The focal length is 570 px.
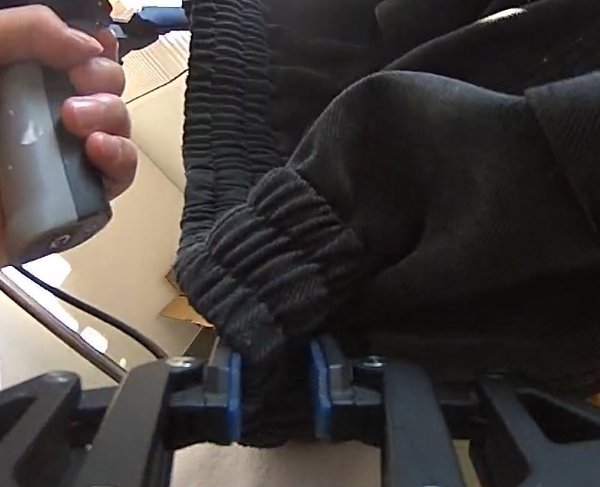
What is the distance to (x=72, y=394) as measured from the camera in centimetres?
8.5

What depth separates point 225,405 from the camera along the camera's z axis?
0.094 metres

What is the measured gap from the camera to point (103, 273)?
4.626ft

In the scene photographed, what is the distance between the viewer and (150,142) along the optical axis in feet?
4.564

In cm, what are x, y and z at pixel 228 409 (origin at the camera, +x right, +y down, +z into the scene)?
(-1.2, 2.8, 9.4)

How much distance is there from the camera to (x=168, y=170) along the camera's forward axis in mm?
1462

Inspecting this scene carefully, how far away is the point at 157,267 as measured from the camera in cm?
150.4

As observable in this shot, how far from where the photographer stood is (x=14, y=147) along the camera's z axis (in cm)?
17.2

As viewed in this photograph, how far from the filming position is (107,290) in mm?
1420

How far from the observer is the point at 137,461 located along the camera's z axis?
6.6cm

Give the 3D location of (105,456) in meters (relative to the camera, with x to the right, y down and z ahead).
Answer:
(-0.025, 0.028, 0.067)

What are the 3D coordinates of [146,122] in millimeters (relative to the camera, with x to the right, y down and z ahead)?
(-370, -290, 1322)
